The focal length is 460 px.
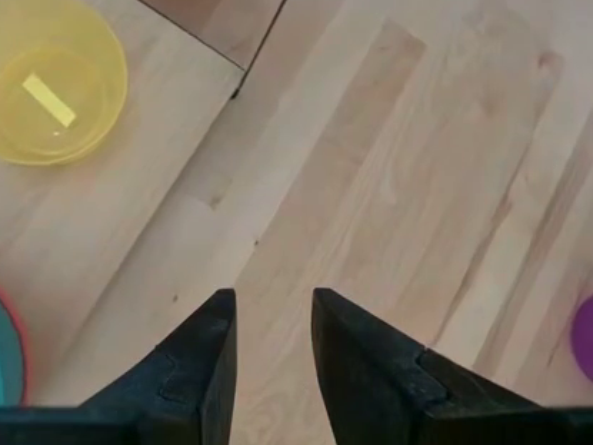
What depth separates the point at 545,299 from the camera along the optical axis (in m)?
0.487

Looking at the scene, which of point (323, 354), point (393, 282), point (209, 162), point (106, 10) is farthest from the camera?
point (393, 282)

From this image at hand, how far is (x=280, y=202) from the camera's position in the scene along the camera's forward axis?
1.364ft

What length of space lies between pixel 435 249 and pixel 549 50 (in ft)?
0.833

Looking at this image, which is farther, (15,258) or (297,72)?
(297,72)

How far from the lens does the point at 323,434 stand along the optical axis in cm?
40.6

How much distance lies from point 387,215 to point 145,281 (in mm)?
229

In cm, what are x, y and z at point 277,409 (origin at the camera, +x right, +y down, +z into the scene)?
(-1.7, 16.1, 39.6)

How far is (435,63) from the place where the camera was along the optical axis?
479mm

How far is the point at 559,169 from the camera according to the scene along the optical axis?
0.509 metres

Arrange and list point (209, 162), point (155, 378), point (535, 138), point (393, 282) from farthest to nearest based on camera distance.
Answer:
point (535, 138) > point (393, 282) > point (209, 162) > point (155, 378)

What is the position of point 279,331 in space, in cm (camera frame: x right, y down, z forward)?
(-1.6, 9.4, 40.3)

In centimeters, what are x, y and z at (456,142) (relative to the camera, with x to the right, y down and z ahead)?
(15.4, -7.8, 47.6)

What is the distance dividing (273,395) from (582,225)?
0.360 metres

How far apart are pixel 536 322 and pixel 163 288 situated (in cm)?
36.2

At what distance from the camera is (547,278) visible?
49.1 cm

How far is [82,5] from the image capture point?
304 millimetres

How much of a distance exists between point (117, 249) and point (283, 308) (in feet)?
0.504

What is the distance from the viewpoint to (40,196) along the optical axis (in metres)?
0.313

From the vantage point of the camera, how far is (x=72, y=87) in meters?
0.324

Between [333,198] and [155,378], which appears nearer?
[155,378]

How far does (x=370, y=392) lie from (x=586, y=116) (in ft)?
1.824

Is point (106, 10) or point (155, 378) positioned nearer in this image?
point (155, 378)
